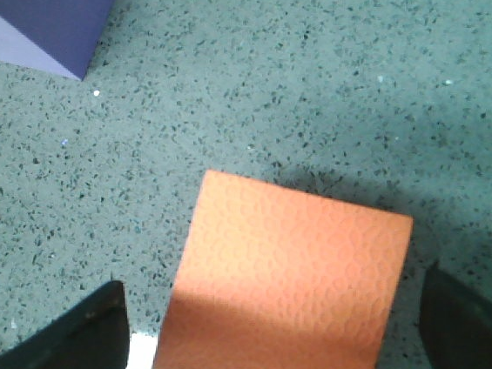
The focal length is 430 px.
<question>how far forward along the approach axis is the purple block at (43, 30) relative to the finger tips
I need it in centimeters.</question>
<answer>8.9 centimetres.</answer>
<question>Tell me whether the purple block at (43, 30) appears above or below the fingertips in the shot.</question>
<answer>The purple block at (43, 30) appears above the fingertips in the shot.</answer>
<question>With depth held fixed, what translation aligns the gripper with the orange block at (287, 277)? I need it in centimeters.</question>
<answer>That's 0.3 centimetres right and 0.9 centimetres up.</answer>
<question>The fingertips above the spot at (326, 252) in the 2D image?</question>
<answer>No.</answer>
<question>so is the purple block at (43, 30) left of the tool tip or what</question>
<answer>yes</answer>
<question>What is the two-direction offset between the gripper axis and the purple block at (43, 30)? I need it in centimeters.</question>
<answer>It's 9.4 centimetres left and 7.0 centimetres up in the gripper's frame.</answer>
